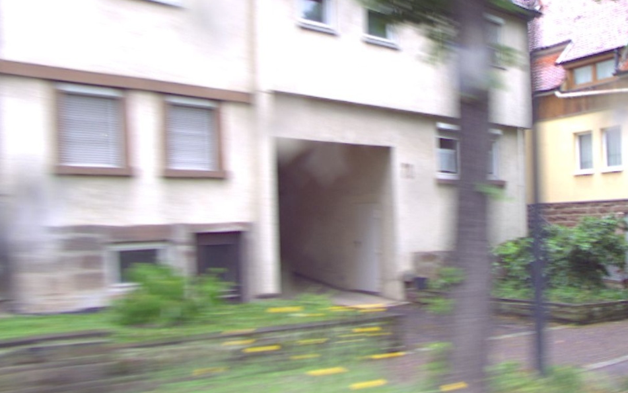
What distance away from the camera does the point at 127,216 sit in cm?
980

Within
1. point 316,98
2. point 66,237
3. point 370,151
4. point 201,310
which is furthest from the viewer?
point 370,151

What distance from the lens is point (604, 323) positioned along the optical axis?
10443mm

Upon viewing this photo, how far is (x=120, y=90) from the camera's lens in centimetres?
985

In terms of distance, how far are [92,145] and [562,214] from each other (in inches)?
667

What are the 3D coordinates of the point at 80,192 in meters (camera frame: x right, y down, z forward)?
(-3.25, -0.04, 9.40)

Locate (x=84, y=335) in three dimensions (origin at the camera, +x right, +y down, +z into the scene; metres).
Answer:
(-2.00, 1.17, 5.81)

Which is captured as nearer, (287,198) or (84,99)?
(84,99)

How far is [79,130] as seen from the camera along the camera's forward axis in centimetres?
957

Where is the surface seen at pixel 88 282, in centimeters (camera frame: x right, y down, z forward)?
(-315, 116, 937)

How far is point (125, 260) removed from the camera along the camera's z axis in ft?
32.4

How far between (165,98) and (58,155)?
1.84m

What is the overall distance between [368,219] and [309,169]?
2.85 meters

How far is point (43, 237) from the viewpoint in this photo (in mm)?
9046

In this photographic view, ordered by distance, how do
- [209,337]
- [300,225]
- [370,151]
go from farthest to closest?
1. [300,225]
2. [370,151]
3. [209,337]

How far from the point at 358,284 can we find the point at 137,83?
7030 mm

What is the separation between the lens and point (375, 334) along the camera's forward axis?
779 cm

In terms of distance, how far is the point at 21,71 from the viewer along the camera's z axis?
8.95 m

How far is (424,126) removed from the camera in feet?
46.3

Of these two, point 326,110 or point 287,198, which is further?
point 287,198

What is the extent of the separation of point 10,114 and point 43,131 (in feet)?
1.45

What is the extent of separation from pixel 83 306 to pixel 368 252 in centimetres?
680

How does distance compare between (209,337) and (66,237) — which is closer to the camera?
(209,337)
